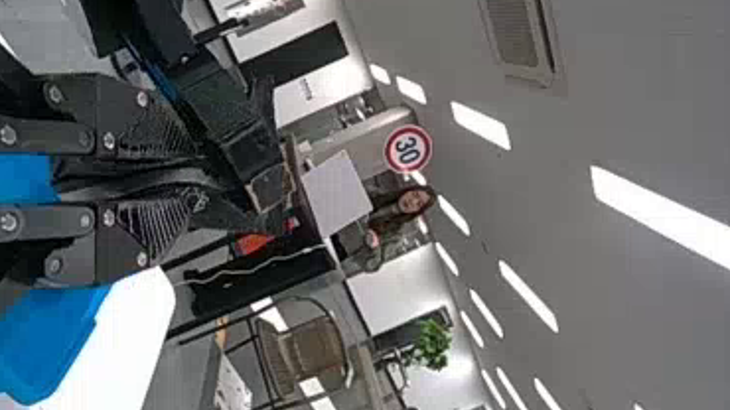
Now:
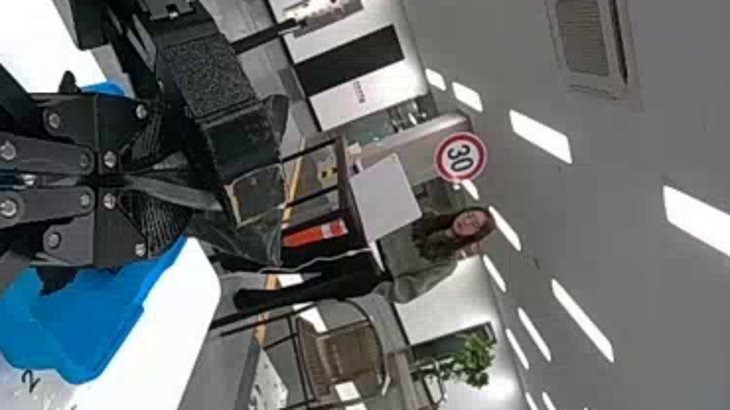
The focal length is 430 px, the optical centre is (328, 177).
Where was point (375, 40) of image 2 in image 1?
[319, 37]
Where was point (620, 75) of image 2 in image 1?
[548, 65]
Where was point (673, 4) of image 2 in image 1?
[589, 0]
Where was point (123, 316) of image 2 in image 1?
[75, 332]
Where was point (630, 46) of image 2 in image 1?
[555, 38]
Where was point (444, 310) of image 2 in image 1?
[402, 299]
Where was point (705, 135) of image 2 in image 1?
[622, 118]
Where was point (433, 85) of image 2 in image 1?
[377, 80]
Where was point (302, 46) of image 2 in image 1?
[246, 45]
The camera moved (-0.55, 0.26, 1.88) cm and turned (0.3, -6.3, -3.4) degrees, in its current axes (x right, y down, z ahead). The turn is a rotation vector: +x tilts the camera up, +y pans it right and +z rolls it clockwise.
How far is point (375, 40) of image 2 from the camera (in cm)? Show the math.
In image 1: (319, 37)
Lens distortion: small
Corrected for the turn = (319, 37) rotated by (-0.3, 6.3, 3.4) degrees = (375, 40)
Shift in x = 375 - 375 = 0 px, too small to triangulate
Depth by eye ~ 758.0 cm
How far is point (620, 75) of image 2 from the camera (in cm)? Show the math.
In image 1: (548, 65)
Lens distortion: small
Corrected for the turn = (548, 65) rotated by (-0.3, 6.3, 3.4) degrees = (618, 76)
Shift in x = 618 - 620 = -2 px, too small to triangulate
Depth by eye ~ 266.4 cm
